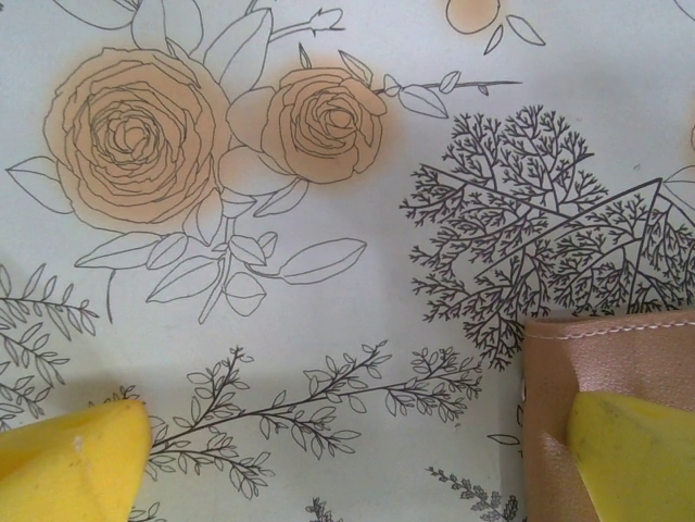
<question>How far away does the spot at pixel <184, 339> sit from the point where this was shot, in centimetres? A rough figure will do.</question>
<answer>That's 10 centimetres.</answer>
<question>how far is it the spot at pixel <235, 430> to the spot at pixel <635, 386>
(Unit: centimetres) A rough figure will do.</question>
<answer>Roughly 9 centimetres.</answer>
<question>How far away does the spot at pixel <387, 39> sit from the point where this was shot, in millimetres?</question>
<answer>Close to 95 millimetres.</answer>
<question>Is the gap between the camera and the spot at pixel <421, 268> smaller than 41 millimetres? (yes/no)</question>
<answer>No</answer>
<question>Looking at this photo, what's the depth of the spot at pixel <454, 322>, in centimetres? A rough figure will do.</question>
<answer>Around 10 centimetres.</answer>
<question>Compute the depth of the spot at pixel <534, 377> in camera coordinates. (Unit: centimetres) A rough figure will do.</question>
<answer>Roughly 9 centimetres from the viewpoint.</answer>
